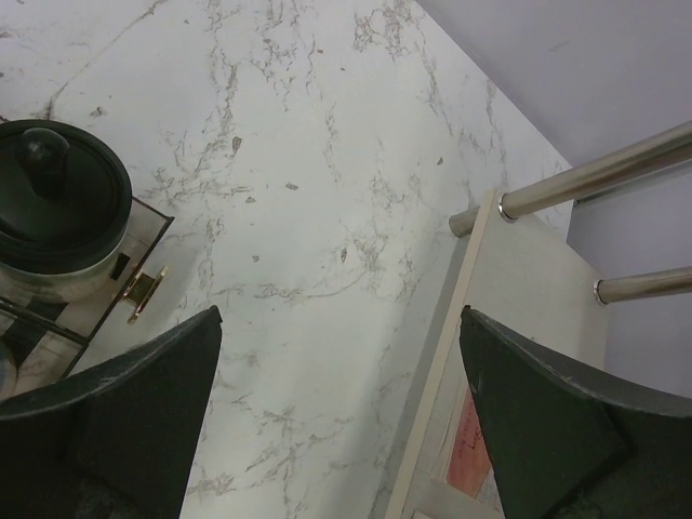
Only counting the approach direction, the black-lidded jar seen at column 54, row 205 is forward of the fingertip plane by 4.6 cm.
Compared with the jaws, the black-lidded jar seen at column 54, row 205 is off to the left.
